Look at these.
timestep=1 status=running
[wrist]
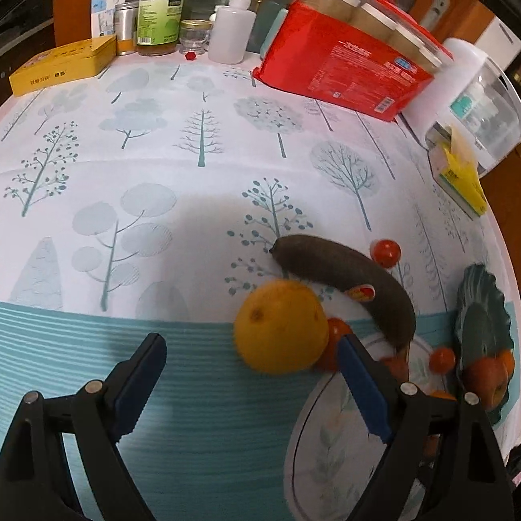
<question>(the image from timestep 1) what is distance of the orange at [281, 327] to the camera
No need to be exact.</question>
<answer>0.12 m</answer>
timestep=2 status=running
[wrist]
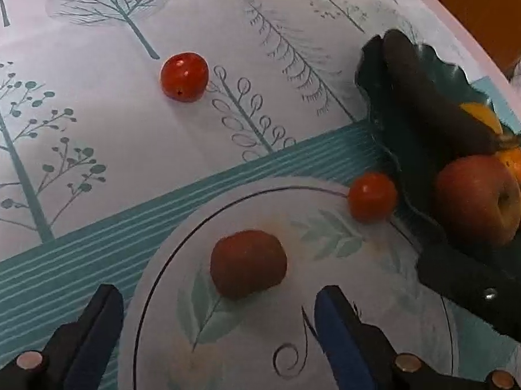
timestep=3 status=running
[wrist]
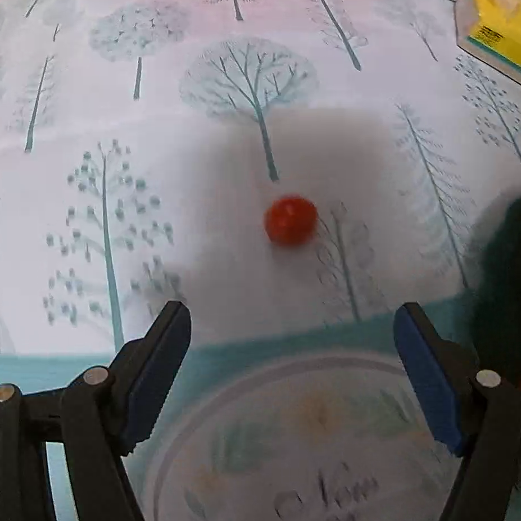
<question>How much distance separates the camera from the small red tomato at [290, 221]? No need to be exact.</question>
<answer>0.17 m</answer>
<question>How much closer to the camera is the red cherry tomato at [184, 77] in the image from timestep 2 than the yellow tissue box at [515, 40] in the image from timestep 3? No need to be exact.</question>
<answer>0.08 m</answer>
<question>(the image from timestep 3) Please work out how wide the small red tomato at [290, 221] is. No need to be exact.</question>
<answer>0.03 m</answer>
